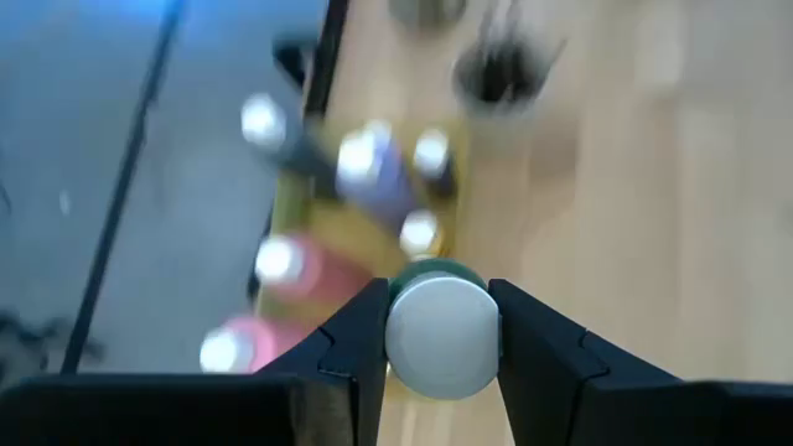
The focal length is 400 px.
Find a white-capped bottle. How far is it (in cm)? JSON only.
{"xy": [441, 337], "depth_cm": 8.9}
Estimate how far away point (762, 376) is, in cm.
32.9
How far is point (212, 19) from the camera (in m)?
1.796
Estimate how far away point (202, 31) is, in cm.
178.9
